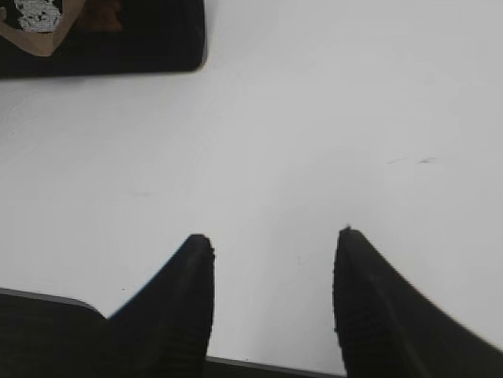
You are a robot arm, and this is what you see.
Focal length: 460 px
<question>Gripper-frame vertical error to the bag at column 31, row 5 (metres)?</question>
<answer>Move 0.041 metres up.</answer>
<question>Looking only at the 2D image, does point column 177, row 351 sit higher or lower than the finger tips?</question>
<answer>In the 2D image, point column 177, row 351 appears lower than the finger tips.</answer>
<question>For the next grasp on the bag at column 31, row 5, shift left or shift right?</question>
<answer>I'm going with left.</answer>
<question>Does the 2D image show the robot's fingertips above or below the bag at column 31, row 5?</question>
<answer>The robot's fingertips appear below the bag at column 31, row 5 in the 2D image.</answer>
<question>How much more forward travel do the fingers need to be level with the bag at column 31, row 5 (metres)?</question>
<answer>0.309 metres more.</answer>
